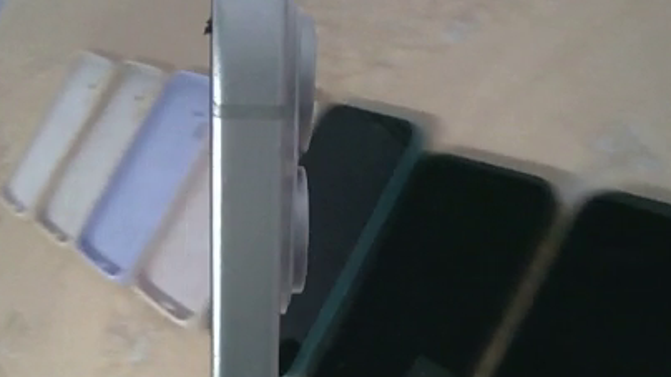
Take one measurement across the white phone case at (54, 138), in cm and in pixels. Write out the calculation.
True size ≈ 15.3 cm
Edges: (15, 209), (100, 57)
Apparent size = √((100 - 15)² + (209 - 57)²) = 174 px
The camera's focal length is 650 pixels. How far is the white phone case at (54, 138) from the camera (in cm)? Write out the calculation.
Depth = focal length × true size / apparent size = 650 × 15.3 / 174 = 57.2 cm
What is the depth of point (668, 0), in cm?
27.0
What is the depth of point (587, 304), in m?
0.241
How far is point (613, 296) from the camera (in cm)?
23.6
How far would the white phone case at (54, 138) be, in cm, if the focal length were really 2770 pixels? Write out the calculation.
Depth = focal length × true size / apparent size = 2770 × 15.3 / 174 = 243.6 cm
